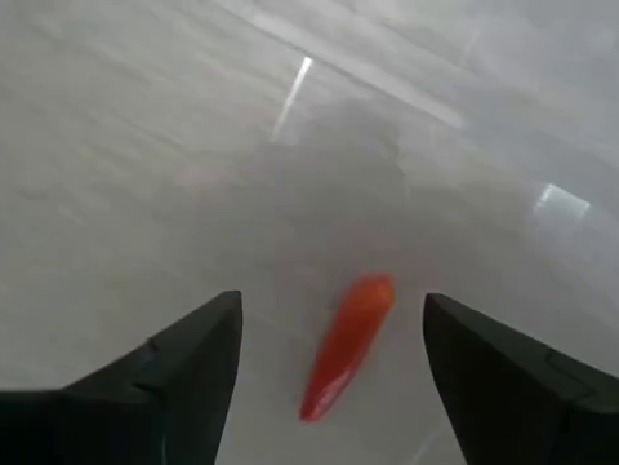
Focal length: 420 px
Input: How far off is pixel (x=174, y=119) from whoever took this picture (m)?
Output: 0.131 metres
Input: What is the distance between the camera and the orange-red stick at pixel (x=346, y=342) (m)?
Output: 0.133 metres
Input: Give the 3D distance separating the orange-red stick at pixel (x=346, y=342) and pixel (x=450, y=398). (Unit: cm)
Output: 4.6 centimetres
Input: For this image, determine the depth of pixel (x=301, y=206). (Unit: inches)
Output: 5.2 inches
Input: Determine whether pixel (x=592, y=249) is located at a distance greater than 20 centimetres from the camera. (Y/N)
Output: N
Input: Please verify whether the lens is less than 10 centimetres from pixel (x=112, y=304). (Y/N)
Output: N
